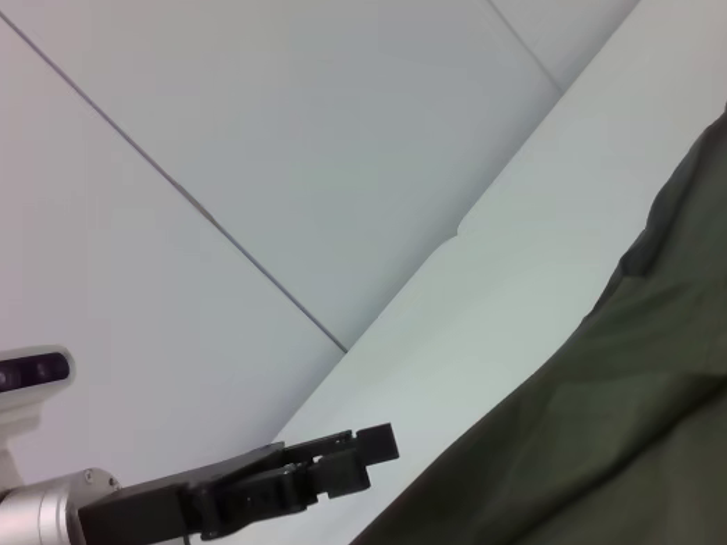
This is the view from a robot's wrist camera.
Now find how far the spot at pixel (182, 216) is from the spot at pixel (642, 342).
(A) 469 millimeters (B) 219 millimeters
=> (A) 469 millimeters
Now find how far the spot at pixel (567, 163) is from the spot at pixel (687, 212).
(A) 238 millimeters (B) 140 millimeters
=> (A) 238 millimeters
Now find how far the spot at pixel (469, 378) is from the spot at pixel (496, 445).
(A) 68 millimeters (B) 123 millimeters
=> (B) 123 millimeters
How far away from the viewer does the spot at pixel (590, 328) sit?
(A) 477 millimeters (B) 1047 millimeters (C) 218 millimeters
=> (A) 477 millimeters
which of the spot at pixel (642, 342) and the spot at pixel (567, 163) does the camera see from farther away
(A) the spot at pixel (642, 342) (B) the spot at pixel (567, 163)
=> (B) the spot at pixel (567, 163)
